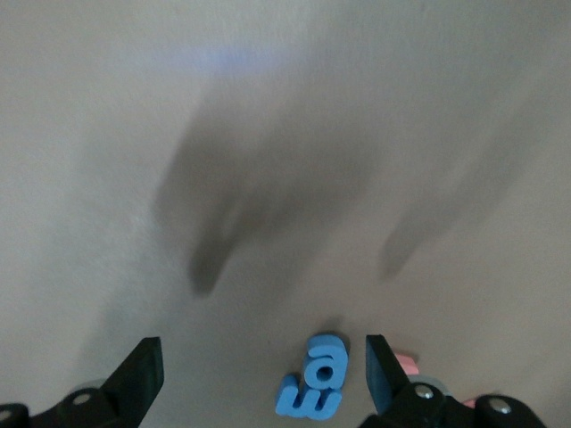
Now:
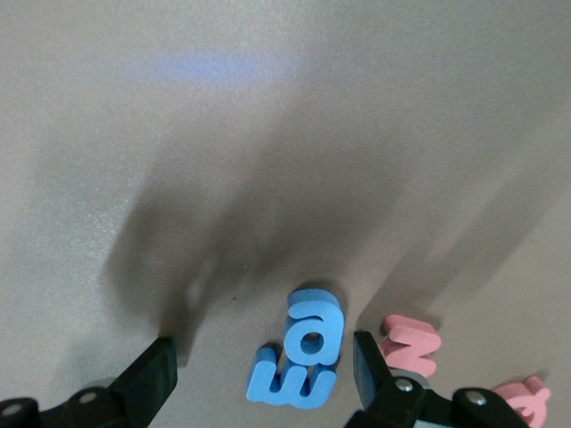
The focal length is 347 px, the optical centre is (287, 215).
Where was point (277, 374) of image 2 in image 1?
[298, 395]
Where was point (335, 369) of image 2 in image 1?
[340, 392]
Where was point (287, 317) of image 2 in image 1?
[307, 356]
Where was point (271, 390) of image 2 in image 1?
[294, 406]
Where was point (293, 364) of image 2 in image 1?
[310, 388]
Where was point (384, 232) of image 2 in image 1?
[377, 294]
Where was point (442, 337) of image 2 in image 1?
[423, 366]
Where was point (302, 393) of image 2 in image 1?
[316, 409]
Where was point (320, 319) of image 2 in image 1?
[331, 357]
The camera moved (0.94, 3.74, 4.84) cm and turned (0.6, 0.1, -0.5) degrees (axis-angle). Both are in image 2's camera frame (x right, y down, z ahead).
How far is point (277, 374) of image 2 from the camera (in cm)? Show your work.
Same point in image 1: (298, 395)
Lens distortion: small
Without the rotation = (298, 395) rotated by (-0.6, -0.1, 0.5) degrees = (296, 400)
Disparity in y = 400 − 374 = 26 px
Pixels from centre = 400 − 215 = 185 px
Depth = (focal length × move down − pixels from centre × move ahead) / disparity = (347 × 3.74 − 185 × 4.84) / 26 = (1297.78 − 895.4) / 26 = 402.38 / 26 = 15.5 cm
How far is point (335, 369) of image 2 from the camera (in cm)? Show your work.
Same point in image 1: (340, 392)
Lens distortion: small
Without the rotation = (340, 392) rotated by (-0.6, -0.1, 0.5) degrees = (338, 397)
Disparity in y = 397 − 369 = 28 px
Pixels from centre = 397 − 215 = 182 px
Depth = (focal length × move down − pixels from centre × move ahead) / disparity = (347 × 3.74 − 182 × 4.84) / 28 = (1297.78 − 880.88) / 28 = 416.9 / 28 = 14.9 cm
